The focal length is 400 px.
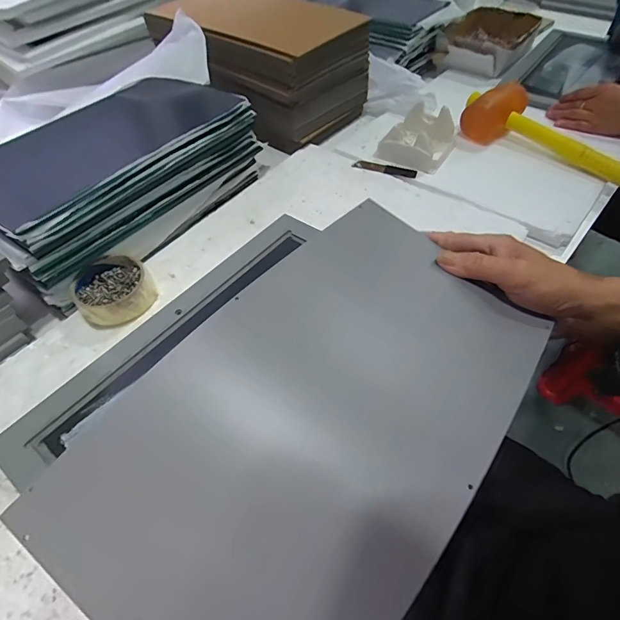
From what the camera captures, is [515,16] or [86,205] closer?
[86,205]

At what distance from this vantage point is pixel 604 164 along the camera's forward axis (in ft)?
2.09

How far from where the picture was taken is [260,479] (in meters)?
0.39

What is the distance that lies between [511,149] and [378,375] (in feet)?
1.78

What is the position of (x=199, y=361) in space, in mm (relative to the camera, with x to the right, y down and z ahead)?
(-113, 53, 412)

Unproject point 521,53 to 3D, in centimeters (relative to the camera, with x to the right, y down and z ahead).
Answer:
(50.7, -61.5, 96.6)

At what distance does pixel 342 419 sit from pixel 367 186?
0.39 m

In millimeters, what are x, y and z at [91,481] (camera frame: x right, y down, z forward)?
(-192, 152, 355)

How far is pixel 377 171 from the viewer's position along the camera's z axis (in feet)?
2.17

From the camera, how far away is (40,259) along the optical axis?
0.44 meters

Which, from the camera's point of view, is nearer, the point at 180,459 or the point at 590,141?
the point at 180,459

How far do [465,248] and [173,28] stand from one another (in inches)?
26.71

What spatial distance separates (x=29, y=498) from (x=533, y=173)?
794mm

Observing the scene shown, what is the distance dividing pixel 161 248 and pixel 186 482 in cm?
32.4

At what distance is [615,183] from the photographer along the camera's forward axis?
0.64m

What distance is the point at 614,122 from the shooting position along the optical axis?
2.457 feet

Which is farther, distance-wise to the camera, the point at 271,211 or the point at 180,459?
the point at 271,211

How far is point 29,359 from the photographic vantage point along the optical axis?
44.9 centimetres

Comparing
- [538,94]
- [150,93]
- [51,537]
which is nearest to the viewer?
[51,537]

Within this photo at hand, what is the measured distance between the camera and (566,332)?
347 millimetres

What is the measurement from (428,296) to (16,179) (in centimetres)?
61.9

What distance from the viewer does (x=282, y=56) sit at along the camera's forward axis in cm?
61.1

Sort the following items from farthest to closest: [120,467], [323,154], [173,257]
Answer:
1. [323,154]
2. [173,257]
3. [120,467]
